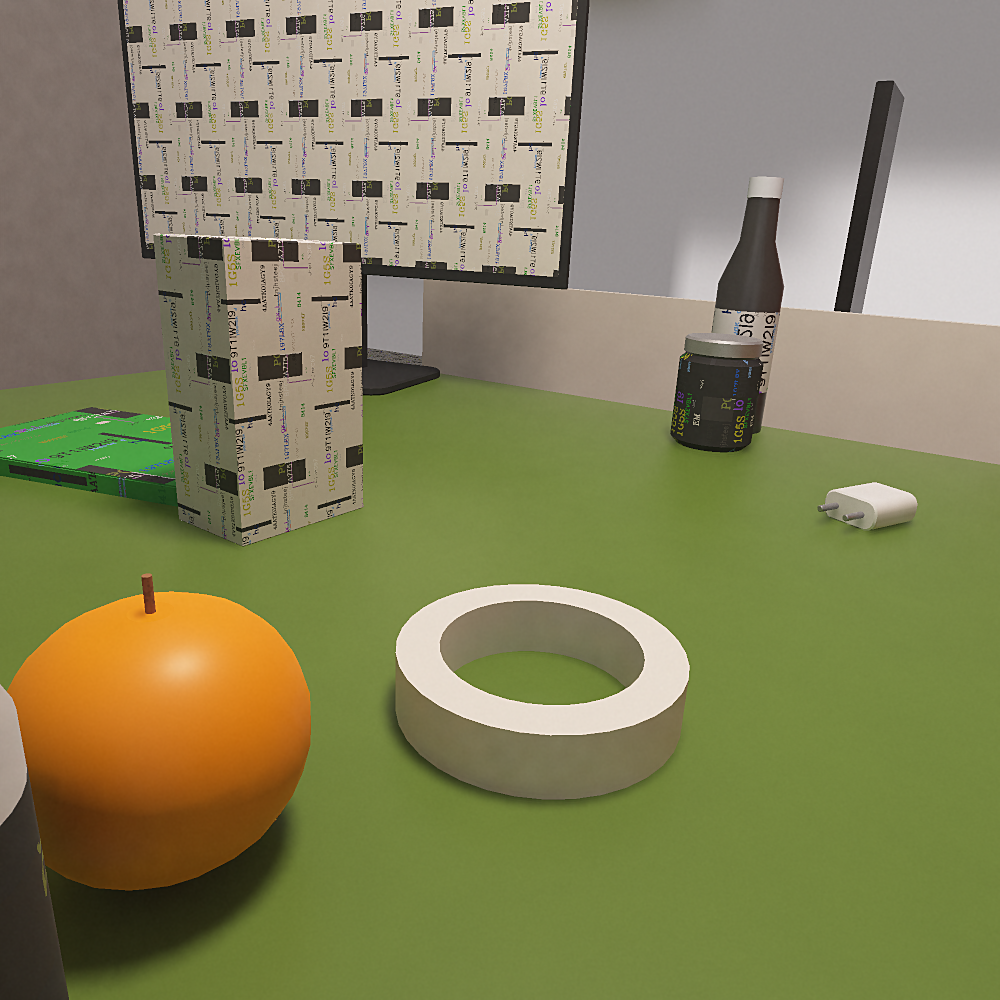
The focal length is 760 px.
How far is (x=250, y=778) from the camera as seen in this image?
184mm

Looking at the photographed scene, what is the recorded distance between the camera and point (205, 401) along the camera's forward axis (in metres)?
0.407

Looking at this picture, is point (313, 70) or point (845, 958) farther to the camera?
point (313, 70)

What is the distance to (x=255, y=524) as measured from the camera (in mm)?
422

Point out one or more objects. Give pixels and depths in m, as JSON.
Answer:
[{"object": "jar", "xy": [717, 392], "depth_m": 0.647}]

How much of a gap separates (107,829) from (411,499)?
13.69 inches

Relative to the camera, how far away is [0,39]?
273.1 cm

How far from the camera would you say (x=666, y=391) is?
3.660ft

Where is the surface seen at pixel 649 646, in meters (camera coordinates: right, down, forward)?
(0.056, 0.055, 0.289)

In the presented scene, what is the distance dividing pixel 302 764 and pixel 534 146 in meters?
0.701

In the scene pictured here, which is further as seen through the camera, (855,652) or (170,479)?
(170,479)

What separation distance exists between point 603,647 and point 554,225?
1.875ft

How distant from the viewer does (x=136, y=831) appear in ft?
0.563

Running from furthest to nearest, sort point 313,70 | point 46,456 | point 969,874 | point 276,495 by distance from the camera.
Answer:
point 313,70
point 46,456
point 276,495
point 969,874

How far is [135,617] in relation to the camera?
0.192m

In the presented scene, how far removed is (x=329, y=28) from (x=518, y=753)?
2.720 feet

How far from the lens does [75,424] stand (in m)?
0.598

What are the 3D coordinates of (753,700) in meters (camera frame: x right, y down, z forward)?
(0.100, 0.079, 0.301)
